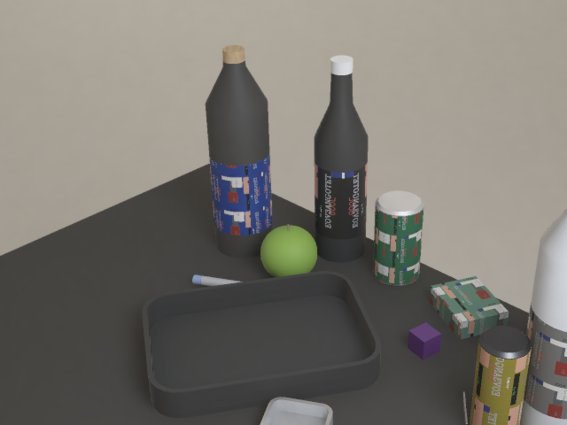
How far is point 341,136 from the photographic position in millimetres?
1155

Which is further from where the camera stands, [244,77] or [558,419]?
[244,77]

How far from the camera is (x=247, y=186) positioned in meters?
1.208

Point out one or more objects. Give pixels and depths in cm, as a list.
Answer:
- can (398,237): 114.9 cm
- bottle (239,158): 118.4 cm
- box (467,306): 110.2 cm

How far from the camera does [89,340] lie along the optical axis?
1.108m

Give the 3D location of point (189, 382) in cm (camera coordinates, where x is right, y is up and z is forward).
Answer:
(-11.4, -20.7, 102.7)

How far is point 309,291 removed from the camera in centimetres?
116.9

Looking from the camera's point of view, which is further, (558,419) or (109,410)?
(109,410)

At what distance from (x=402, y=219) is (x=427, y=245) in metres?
1.286

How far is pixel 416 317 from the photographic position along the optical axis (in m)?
1.132

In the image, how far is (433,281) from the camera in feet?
3.948

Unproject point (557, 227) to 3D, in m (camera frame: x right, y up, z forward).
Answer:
(0.270, -0.014, 0.835)

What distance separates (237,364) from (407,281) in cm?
28.2

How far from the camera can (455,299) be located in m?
1.116

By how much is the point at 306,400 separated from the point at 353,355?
0.098m

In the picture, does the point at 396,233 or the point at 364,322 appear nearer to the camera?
the point at 364,322

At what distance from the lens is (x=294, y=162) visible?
286.5 cm
